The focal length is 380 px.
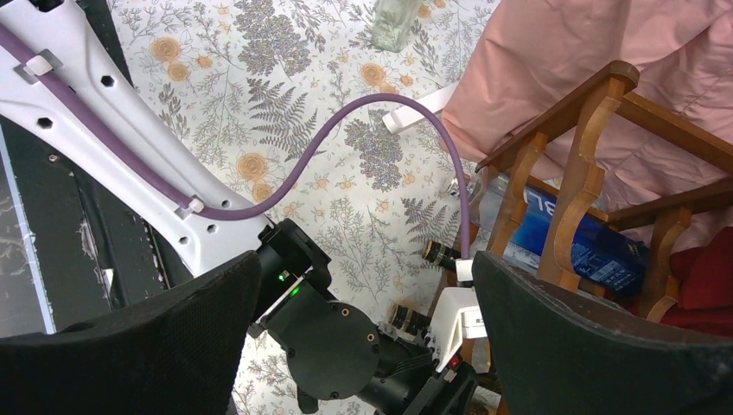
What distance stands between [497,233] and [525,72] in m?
0.18

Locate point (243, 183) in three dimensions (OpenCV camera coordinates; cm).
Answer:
(-17.3, -3.8, 50.9)

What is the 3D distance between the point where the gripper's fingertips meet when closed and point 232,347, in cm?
5.9

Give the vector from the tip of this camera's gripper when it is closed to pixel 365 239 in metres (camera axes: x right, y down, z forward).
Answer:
(-0.006, 0.021, 0.374)

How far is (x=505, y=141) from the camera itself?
1.748 ft

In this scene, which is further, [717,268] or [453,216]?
[453,216]

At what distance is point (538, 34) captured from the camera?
1.181 ft

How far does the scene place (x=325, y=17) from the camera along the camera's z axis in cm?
59.7

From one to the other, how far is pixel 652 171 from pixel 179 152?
0.52 m

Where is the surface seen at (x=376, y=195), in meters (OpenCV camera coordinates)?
(0.009, -0.023, 0.541)

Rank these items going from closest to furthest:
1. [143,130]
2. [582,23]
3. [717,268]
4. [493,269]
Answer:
[493,269] → [143,130] → [582,23] → [717,268]

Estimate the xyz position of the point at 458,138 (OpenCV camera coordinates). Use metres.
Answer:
(0.131, -0.108, 0.555)

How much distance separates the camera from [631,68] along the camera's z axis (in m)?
0.33

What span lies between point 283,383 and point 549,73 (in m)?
0.47

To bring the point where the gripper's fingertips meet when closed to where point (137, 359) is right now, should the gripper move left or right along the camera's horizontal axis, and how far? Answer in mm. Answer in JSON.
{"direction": "left", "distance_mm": 43}

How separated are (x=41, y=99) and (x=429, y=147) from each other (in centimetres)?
47.5

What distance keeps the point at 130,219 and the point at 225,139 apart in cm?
15.8

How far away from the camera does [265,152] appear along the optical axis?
1.724 ft

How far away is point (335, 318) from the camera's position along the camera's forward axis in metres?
0.27

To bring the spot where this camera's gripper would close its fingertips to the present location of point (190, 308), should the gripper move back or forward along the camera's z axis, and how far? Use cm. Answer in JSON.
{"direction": "back", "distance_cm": 5.9}

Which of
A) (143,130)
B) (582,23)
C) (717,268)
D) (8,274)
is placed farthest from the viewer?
(8,274)

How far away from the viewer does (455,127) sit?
54.0cm

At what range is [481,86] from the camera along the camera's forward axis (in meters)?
0.46

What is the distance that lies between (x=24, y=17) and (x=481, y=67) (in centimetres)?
40.9

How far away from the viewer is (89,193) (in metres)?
0.47

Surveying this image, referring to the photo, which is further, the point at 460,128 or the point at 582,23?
the point at 460,128

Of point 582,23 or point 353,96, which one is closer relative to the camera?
point 582,23
